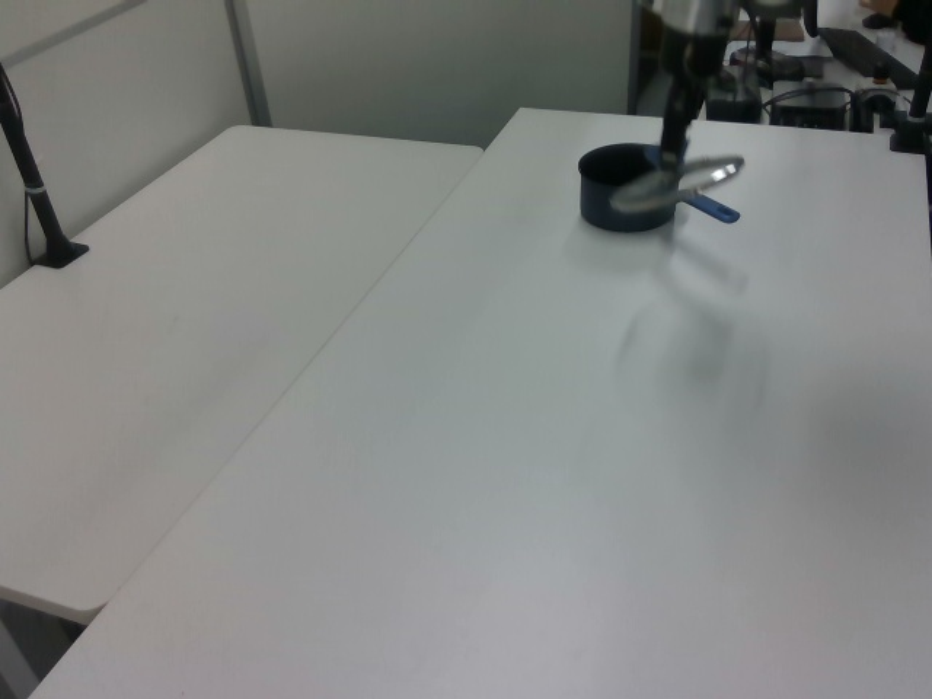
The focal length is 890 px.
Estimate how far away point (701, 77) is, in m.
1.033
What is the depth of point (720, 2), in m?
0.972
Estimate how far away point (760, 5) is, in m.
0.868
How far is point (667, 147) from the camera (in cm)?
107.1
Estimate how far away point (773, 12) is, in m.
0.872
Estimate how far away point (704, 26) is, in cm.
98.9
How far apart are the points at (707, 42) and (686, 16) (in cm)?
4.3
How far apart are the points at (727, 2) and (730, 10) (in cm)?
1.3
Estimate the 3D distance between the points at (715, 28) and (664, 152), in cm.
16.1
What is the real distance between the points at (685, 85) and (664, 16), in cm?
8.1
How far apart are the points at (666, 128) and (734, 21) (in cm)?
13.7
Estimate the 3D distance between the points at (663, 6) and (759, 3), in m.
0.167
